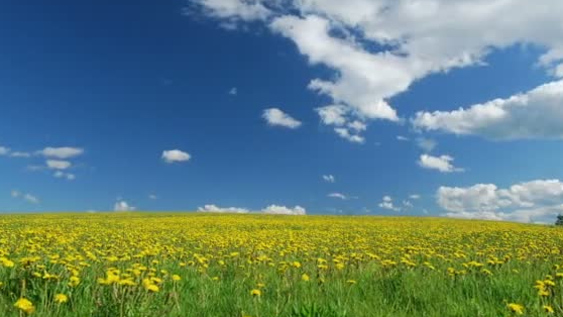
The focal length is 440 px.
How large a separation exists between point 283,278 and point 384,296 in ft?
5.77

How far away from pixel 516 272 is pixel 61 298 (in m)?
7.63

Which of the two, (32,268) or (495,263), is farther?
(495,263)

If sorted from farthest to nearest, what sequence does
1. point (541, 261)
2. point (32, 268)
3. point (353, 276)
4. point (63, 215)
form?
1. point (63, 215)
2. point (541, 261)
3. point (353, 276)
4. point (32, 268)

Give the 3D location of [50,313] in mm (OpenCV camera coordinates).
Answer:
(-2368, 1593, 4534)

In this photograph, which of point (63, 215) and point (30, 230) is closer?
point (30, 230)

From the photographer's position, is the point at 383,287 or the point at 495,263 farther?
the point at 495,263

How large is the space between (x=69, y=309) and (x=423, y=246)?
1188cm

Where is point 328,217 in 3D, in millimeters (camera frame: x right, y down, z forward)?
(5587, 7049, 52307)

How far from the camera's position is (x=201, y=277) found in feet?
24.9

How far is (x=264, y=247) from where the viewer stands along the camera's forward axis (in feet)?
39.7

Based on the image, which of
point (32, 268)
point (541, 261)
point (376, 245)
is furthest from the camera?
point (376, 245)

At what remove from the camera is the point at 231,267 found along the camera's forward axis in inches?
346

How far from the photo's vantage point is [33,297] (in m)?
5.41

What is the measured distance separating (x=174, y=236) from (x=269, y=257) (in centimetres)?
916

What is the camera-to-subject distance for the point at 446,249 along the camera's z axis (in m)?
13.5

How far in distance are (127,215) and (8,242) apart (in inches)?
1760

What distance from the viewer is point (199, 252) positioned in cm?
1192

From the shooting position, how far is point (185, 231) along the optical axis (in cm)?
2208

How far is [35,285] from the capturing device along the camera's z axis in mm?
5576

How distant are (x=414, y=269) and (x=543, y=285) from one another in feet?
10.3

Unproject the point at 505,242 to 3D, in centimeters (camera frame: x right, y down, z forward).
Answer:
(899, 338, 1753)

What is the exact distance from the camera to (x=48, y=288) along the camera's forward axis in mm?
5586
